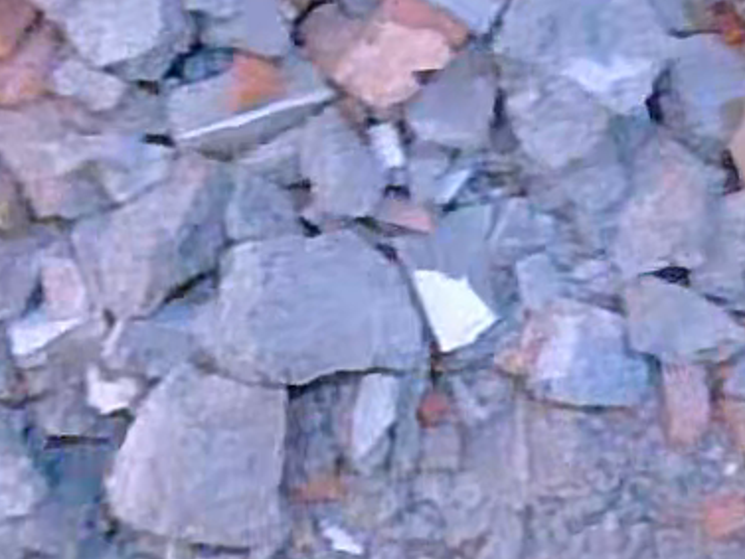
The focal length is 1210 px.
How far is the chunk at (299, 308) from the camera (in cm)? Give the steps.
Endpoints: (198, 337), (418, 308)
True span ~ 8.1 cm
Span in pixels = sqrt((418 - 198)**2 + (337 - 308)**2) = 222 px
Distance = focal length * true span / span in pixels = 1210 * 8.1 / 222 = 44.1 cm
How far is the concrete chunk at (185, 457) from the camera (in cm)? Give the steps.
Endpoints: (193, 366), (193, 545)
True span ~ 6.6 cm
Span in pixels = 545 - 366 = 179 px
Distance = focal length * true span / span in pixels = 1210 * 6.6 / 179 = 44.6 cm
